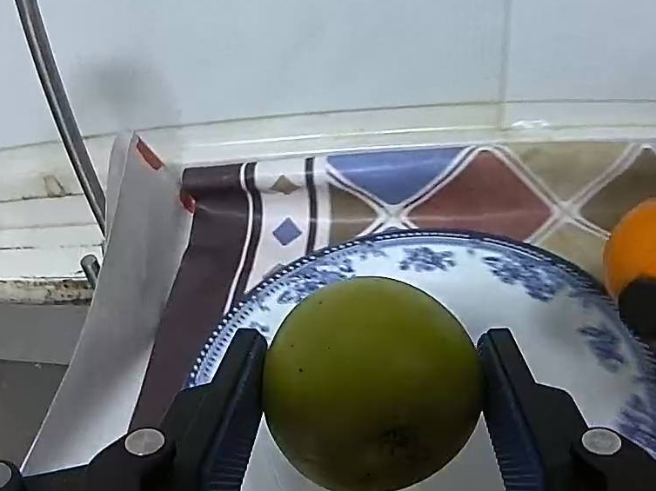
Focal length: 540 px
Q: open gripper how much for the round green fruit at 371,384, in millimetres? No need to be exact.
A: 45 mm.
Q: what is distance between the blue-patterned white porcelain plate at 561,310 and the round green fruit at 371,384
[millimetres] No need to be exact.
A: 187 mm.
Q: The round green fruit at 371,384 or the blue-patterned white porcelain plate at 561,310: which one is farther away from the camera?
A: The blue-patterned white porcelain plate.
